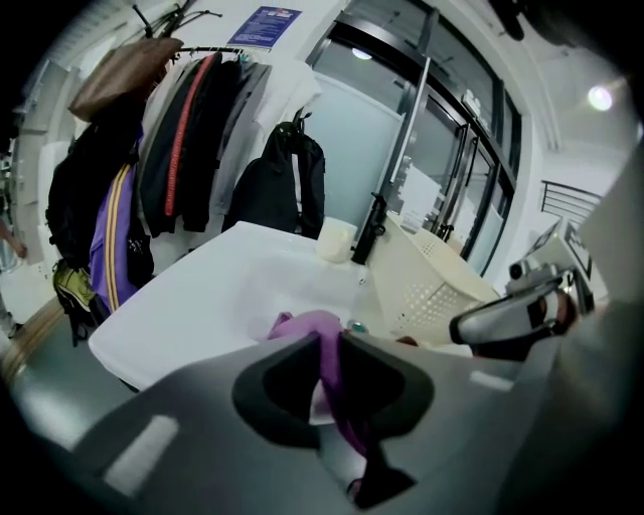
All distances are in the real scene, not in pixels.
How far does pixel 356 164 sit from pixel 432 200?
875 mm

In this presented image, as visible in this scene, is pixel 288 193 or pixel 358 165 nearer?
pixel 288 193

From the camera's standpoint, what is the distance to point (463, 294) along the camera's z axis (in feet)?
0.533

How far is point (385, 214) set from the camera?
385 millimetres

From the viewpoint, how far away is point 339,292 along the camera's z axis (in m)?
0.381

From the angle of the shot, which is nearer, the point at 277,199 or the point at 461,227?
the point at 277,199

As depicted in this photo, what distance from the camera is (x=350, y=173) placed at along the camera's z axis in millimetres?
1121

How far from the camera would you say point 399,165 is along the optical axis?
106.3 centimetres

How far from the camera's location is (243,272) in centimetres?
22.0

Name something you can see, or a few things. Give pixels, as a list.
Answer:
- crumpled purple towel (302, 323)

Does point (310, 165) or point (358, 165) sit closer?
point (310, 165)

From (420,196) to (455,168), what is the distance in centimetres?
61.5

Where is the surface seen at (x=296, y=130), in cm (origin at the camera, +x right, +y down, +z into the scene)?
(-12.5, -52.1, 51.3)

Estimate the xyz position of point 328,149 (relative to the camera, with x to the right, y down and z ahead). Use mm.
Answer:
(13, -815, 1014)

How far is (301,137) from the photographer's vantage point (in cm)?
54.9

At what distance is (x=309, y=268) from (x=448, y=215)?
1789 mm

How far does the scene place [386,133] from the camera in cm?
103.2

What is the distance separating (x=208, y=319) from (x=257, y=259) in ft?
0.524
